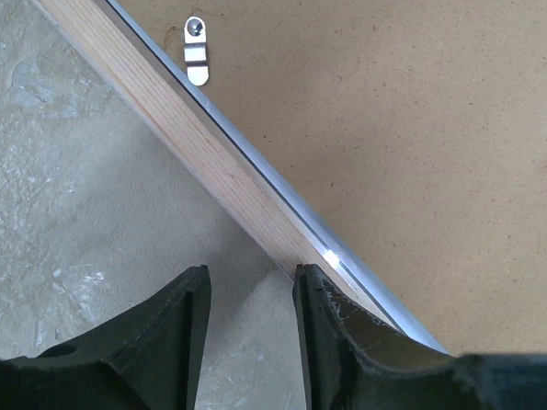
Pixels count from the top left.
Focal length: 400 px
| depth of the spot at [365, 344] | 7.7 cm |
| the spot at [491, 1] z-depth | 17.7 cm |
| greater camera distance (the spot at [285, 332], the spot at [70, 100]) | the spot at [285, 332] |
| which nearer the spot at [122, 206] vs the spot at [495, 193] | the spot at [122, 206] |
| the spot at [287, 253] distance from the spot at [495, 193] | 10.4 cm |
| estimated depth of the spot at [287, 253] | 16.1 cm |
| range the spot at [285, 332] to the spot at [491, 1] | 17.4 cm |
